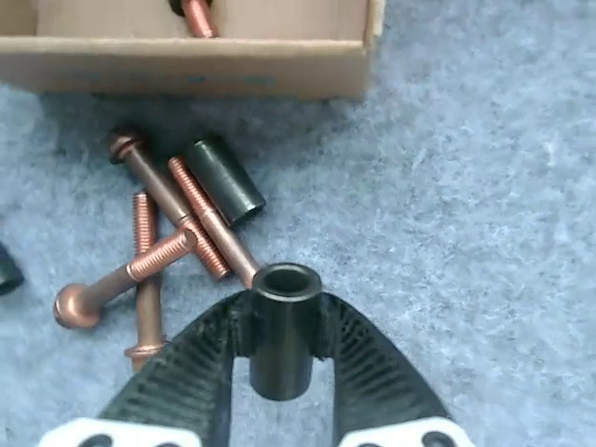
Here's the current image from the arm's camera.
**Out of the black sleeve located at 284,330 and the surface at 563,149, which one is the farther away?
(A) the black sleeve located at 284,330 (B) the surface at 563,149**
(B) the surface at 563,149

**What's the z-distance of the surface at 263,317 from the camera?
(A) 0.11 m (B) 0.07 m (C) 0.05 m**
(A) 0.11 m

**Depth of the surface at 241,114 from the viewer?
(A) 0.18 m (B) 0.38 m**
(A) 0.18 m

